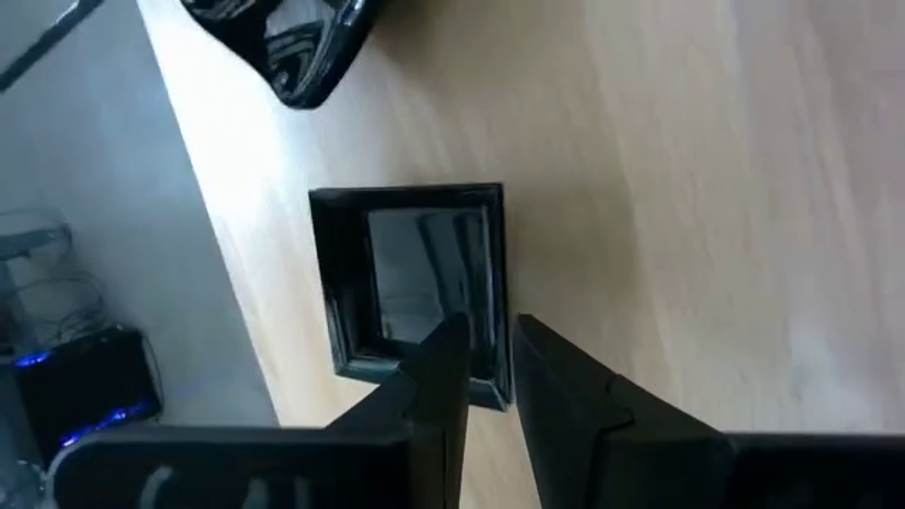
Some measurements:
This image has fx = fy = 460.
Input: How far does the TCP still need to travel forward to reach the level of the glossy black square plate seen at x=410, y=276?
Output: Approximately 2.8 centimetres.
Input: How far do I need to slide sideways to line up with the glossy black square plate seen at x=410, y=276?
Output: 2.3 centimetres to the left.
